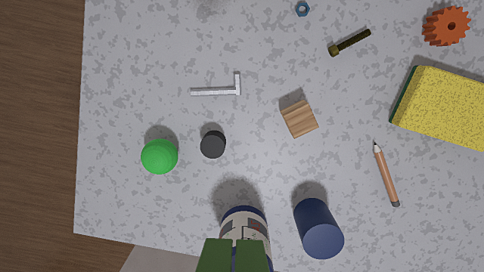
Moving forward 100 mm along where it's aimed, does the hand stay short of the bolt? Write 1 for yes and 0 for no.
1
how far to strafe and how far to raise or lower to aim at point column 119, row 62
The gripper is lined up with point column 119, row 62 once it moves 141 mm to the left and 68 mm up.
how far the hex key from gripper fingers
From the fingertips, the distance to the hex key comes to 241 mm.
